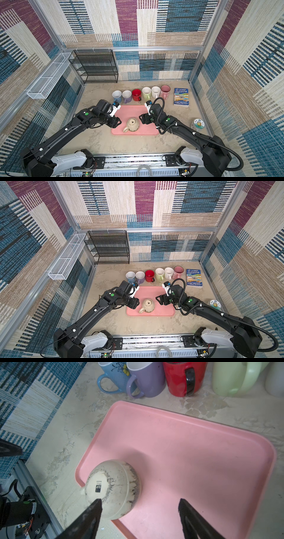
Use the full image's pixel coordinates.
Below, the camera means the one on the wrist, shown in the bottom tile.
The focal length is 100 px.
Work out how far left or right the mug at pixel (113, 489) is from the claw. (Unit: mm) left: 39mm
